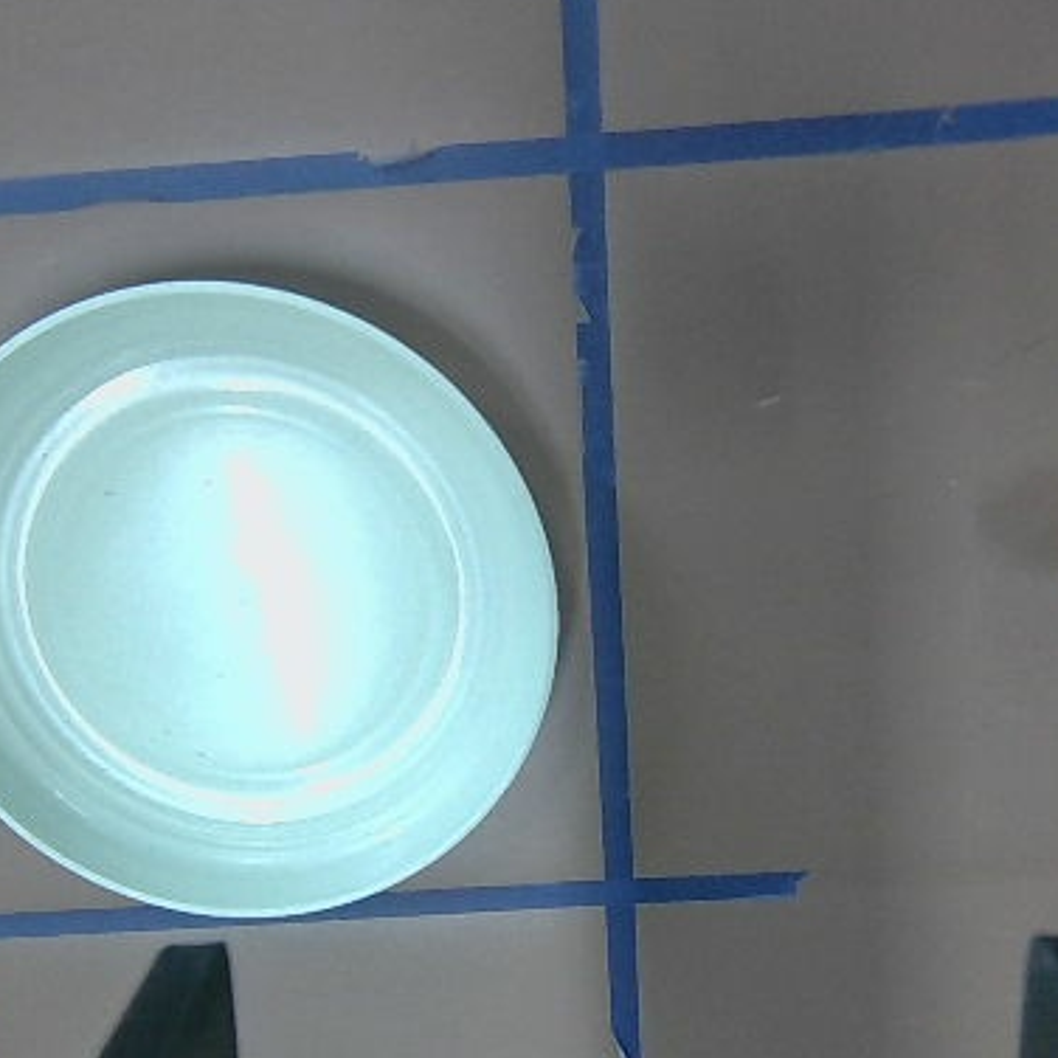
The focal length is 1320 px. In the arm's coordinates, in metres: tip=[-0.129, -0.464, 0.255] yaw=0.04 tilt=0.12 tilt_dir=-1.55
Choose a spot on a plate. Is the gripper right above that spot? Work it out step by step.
Plate: at (223, 606)
Where the gripper would land: (587, 509)
Error right in the picture: about -0.112 m
Error up in the picture: about -0.027 m
Picture right, in the arm's axes = (cos(yaw), sin(yaw)) = (cos(0.04), sin(0.04)) = (0.999, 0.040)
Picture up, in the arm's axes = (-sin(yaw), cos(yaw)) = (-0.040, 0.999)
Move = error right * picture right + error up * picture up = -0.112 * (0.999, 0.040) + (-0.027) * (-0.040, 0.999) = (-0.111, -0.031) m
Target = tip + move = (-0.129, -0.464) + (-0.111, -0.031) = (-0.240, -0.495) m
Length of the move = sqrt((-0.111)^2 + (-0.031)^2) = 0.115 m
Lined up (within 0.02 m)? 0.115 >= 0.02, so no
